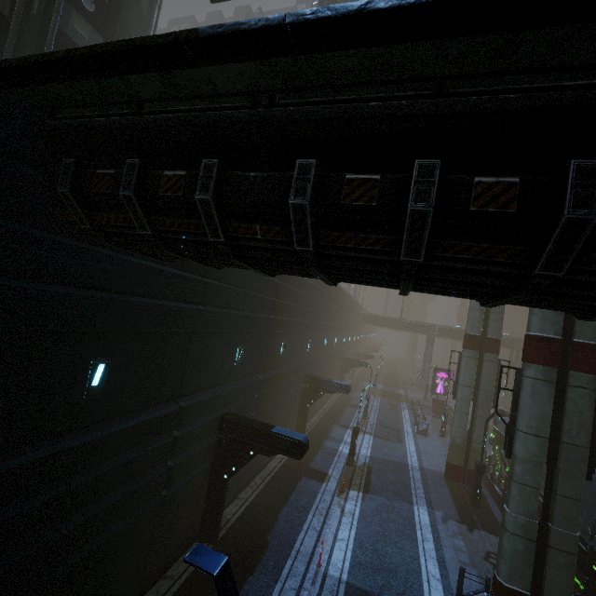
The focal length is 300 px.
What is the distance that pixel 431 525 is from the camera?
15250 mm

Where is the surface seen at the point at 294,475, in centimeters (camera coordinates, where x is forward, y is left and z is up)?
(1772, 19, -1055)

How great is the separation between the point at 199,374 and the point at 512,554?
12.9m

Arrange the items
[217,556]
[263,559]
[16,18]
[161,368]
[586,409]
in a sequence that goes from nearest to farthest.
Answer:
[217,556] → [161,368] → [586,409] → [263,559] → [16,18]

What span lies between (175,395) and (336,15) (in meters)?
9.79

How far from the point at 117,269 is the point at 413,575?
15425 millimetres

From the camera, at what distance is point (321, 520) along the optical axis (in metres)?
14.2

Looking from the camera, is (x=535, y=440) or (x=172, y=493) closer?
(x=172, y=493)

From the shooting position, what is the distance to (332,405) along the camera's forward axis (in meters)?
34.0

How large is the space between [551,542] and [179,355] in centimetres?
1427

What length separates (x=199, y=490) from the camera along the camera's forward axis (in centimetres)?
1167

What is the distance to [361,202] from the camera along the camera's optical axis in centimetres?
338

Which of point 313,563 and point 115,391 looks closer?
point 115,391

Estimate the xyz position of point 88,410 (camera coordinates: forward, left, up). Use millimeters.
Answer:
(6711, 4729, -2527)

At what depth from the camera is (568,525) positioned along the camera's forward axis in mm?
10320

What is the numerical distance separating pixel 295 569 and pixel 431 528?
7.97m

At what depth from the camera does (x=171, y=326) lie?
854 cm

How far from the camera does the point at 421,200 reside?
306 cm

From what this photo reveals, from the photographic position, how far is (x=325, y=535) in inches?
518

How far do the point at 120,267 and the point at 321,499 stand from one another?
15490mm

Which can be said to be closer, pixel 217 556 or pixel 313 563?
pixel 217 556

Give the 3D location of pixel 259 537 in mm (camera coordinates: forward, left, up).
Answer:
(12406, 1609, -9983)

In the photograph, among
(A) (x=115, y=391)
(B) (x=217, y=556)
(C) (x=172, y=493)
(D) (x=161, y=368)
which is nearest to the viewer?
(B) (x=217, y=556)
